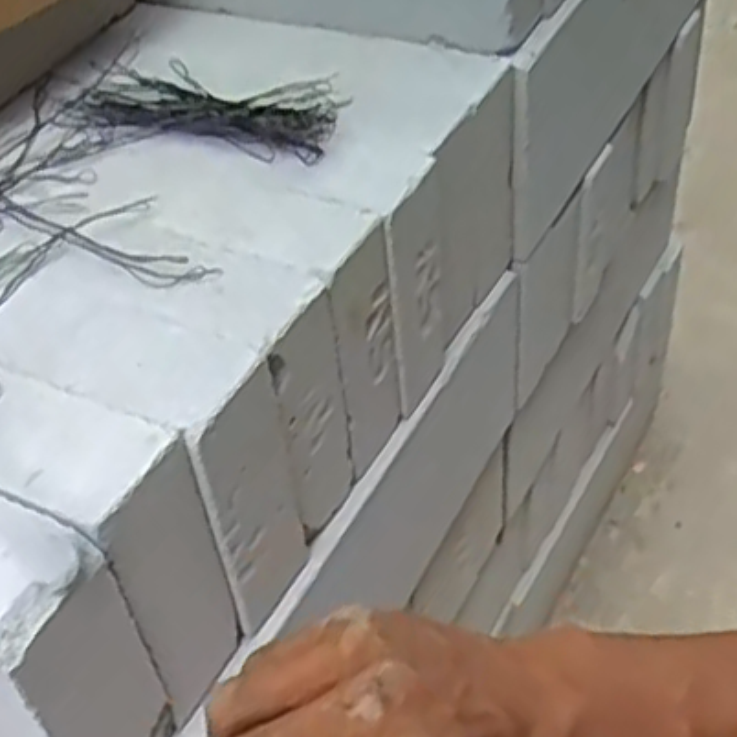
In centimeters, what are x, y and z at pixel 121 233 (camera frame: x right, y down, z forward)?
(-16.5, -9.0, 70.3)

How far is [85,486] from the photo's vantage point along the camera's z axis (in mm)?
536

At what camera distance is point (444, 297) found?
2.742 ft

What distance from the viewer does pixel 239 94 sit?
805 mm

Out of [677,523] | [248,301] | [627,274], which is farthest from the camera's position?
[677,523]

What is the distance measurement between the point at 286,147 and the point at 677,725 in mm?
545

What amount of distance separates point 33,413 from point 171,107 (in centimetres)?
32.8

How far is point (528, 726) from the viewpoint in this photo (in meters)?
0.297

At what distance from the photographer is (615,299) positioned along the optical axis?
1472 millimetres

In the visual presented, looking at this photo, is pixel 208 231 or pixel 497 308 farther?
pixel 497 308

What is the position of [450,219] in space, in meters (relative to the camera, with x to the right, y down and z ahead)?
(0.062, -0.113, 0.803)

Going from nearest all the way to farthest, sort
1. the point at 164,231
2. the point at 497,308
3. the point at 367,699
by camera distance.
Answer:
the point at 367,699
the point at 164,231
the point at 497,308

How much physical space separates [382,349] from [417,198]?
0.362 ft

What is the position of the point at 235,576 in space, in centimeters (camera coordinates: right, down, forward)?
(-8.2, 12.9, 65.1)

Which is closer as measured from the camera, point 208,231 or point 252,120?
point 208,231

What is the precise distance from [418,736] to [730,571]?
5.054 ft

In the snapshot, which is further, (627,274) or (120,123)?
(627,274)

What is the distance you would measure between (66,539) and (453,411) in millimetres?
503

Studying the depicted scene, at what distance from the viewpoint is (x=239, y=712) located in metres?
0.289

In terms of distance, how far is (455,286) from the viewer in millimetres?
848

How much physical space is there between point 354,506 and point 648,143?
0.743 meters

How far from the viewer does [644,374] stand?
1.590 metres

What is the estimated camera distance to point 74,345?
62.3 centimetres
